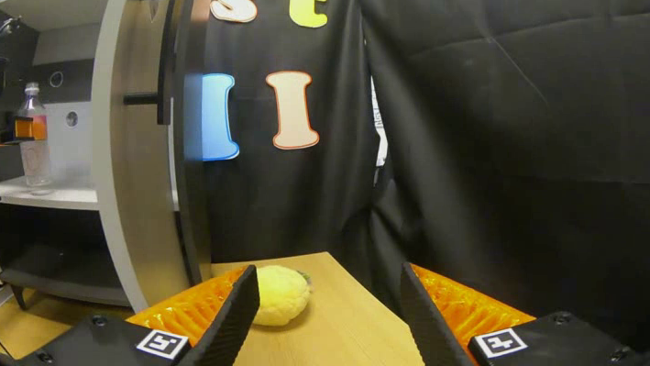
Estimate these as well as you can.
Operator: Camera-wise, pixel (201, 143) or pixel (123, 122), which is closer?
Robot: The closer one is pixel (123, 122).
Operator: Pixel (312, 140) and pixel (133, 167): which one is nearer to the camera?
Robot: Pixel (133, 167) is closer.
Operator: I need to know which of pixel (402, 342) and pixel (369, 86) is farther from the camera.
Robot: Looks like pixel (369, 86).
